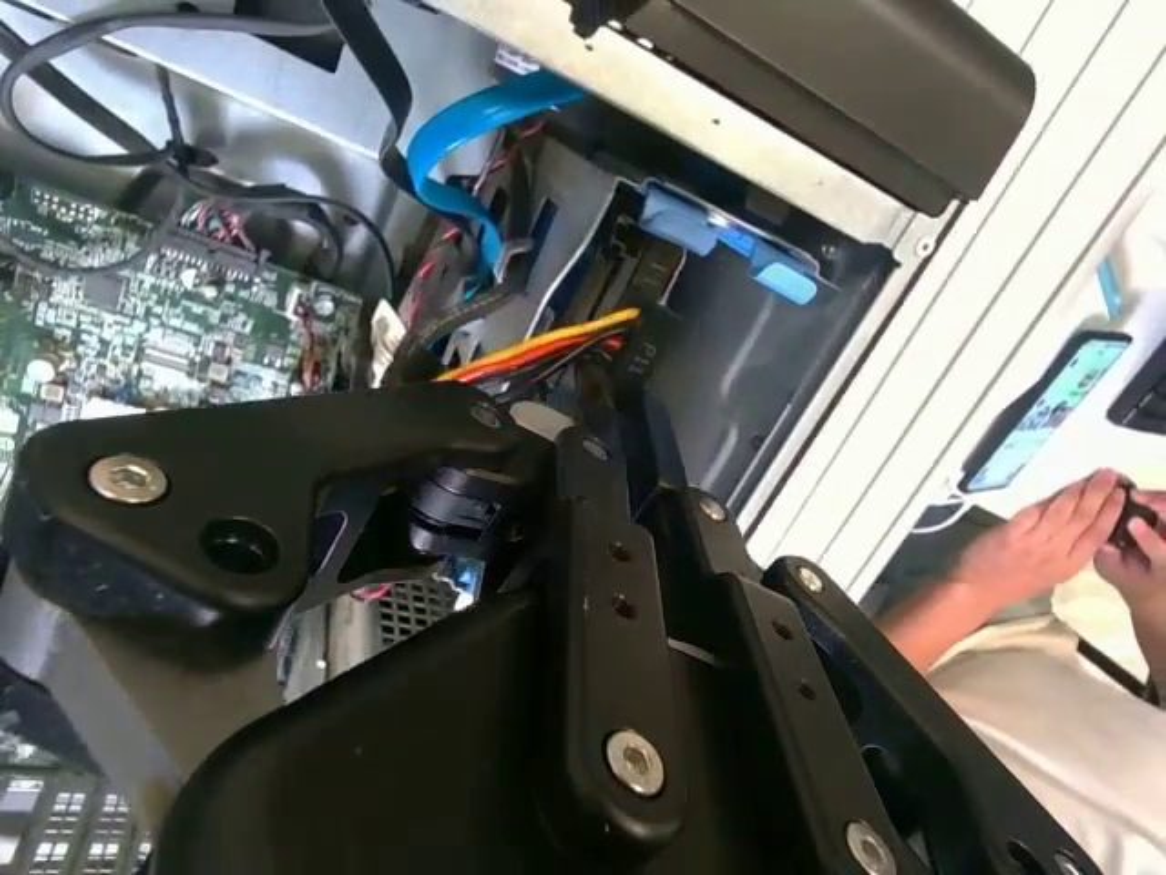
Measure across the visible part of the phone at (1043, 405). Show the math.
Physical size ≈ 16.7 cm
Edge pixels: (970, 493), (1107, 330)
Size in the image = √((1107 − 970)² + (493 − 330)²) = 213 px
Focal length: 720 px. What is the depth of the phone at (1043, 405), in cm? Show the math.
Distance from the camera = focal length × physical size ÷ size in the image = 720 × 16.7 ÷ 213 = 56.5 cm
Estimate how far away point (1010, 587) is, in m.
0.72
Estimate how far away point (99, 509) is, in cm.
6.3
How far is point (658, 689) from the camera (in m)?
0.07
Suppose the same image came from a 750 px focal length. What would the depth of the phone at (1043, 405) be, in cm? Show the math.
Distance from the camera = focal length × physical size ÷ size in the image = 750 × 16.7 ÷ 213 = 58.8 cm
